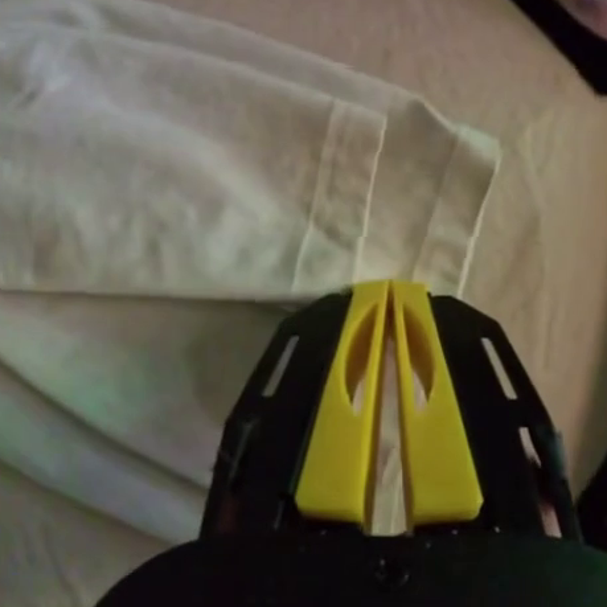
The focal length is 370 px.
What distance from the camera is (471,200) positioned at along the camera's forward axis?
16.8 cm

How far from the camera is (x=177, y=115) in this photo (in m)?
0.159

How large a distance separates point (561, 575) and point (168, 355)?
5.95 inches

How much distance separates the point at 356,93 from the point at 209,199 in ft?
0.292

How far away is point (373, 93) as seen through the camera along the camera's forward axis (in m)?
0.167

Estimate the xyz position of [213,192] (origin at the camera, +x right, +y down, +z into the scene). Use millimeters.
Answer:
(-41, -48, 159)

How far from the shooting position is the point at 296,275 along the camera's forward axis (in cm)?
16.0

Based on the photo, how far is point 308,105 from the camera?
6.46 inches

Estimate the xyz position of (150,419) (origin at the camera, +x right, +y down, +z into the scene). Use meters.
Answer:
(-0.068, 0.049, 0.152)

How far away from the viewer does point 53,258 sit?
0.496ft

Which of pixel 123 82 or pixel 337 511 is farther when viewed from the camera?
pixel 123 82

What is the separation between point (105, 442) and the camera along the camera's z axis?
150 mm

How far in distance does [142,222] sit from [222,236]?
1.46 inches

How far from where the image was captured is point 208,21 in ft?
0.538

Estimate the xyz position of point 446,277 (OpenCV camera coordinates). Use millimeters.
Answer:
(68, -13, 168)

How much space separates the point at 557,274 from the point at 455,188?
8.3cm

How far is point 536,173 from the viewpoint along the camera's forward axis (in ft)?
0.593

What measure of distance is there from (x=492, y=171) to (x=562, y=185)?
0.062 meters

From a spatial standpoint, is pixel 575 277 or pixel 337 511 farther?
pixel 575 277

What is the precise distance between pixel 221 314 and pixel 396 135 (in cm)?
11.7

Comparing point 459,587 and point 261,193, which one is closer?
point 459,587
